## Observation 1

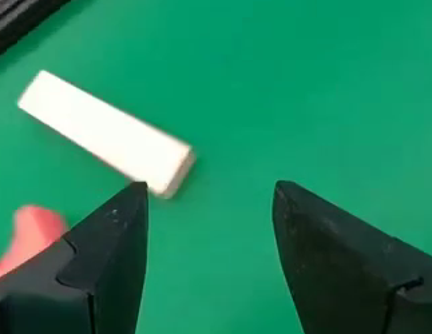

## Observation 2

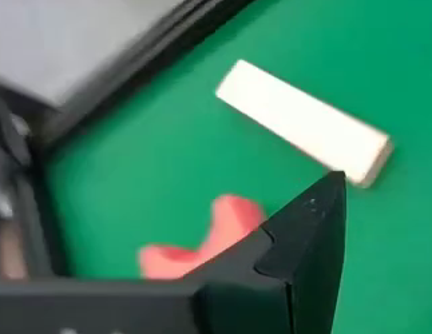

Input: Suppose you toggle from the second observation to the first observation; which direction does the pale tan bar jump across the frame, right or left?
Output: left
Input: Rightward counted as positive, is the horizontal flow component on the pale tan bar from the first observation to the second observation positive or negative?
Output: positive
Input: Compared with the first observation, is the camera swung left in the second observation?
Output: yes
